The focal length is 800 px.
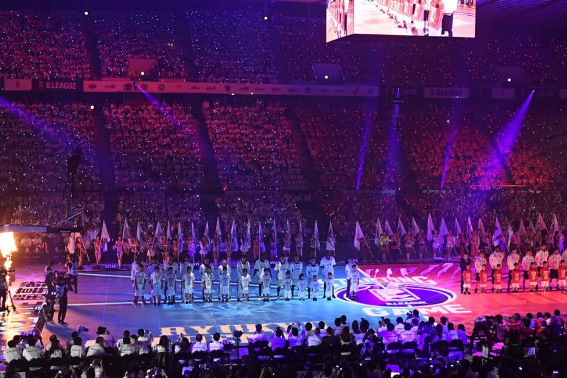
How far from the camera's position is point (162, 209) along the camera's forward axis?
122 ft

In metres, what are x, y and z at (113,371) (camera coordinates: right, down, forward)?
(-3.15, 3.40, 15.20)

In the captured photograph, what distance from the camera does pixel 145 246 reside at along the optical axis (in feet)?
108

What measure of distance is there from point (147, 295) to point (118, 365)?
39.2ft

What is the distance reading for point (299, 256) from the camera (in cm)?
3469

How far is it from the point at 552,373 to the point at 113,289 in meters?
18.1

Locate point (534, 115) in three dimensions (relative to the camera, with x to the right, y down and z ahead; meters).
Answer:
(15.16, -4.44, 47.05)

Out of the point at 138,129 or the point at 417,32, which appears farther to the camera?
the point at 138,129

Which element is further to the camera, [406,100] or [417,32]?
[406,100]

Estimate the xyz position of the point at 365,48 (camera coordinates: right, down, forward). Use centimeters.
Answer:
(498, -854, 4817)

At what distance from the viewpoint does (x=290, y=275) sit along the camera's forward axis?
2803cm

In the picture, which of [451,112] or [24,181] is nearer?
[24,181]

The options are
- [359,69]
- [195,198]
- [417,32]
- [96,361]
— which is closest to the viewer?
[96,361]

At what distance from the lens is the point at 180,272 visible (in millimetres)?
28016

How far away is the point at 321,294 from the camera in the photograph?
28.5 m

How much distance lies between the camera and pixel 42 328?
21.5 m

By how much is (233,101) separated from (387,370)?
3253 cm

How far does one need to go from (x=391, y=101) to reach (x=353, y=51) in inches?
163

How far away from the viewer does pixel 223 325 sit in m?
23.8

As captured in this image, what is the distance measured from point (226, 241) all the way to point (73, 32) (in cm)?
1853

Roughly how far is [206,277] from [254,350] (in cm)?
1163

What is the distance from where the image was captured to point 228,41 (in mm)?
47052

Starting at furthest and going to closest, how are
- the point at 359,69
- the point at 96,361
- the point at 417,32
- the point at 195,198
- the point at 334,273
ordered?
the point at 359,69
the point at 195,198
the point at 334,273
the point at 417,32
the point at 96,361
